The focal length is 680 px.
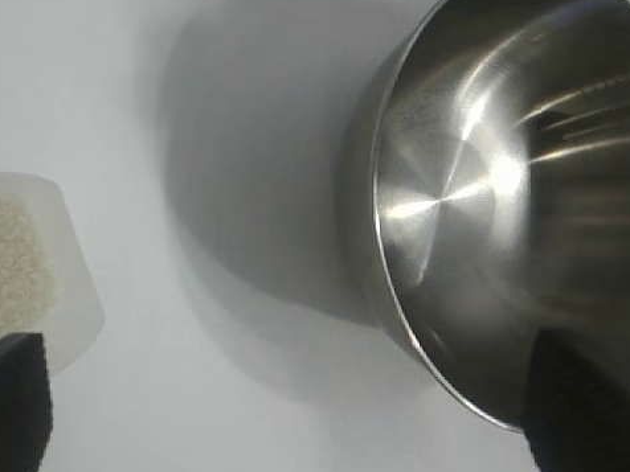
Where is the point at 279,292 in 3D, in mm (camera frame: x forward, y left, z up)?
(348, 18, -29)

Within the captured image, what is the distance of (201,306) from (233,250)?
3.1cm

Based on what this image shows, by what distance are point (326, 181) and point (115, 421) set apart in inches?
6.16

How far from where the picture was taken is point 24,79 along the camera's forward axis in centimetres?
29.3

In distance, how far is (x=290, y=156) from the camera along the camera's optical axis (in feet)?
1.152

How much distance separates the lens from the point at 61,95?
0.300 meters

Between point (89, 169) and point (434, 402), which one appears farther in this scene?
point (434, 402)

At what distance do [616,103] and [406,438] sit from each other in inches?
8.16

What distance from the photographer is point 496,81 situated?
350 mm

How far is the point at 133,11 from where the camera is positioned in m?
0.315

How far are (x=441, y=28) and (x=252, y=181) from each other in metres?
0.116

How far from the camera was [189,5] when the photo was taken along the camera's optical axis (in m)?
0.329

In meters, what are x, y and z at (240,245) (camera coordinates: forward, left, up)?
(0.338, 0.037, -0.005)

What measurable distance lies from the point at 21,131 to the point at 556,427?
0.255 m

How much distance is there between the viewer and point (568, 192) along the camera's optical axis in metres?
0.364

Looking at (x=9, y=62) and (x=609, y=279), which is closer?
(x=9, y=62)

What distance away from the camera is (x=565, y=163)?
36.3cm

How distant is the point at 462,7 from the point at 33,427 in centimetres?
25.0

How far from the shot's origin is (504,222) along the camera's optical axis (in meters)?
0.373

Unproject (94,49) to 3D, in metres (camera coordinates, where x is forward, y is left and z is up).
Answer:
(0.307, 0.100, 0.085)
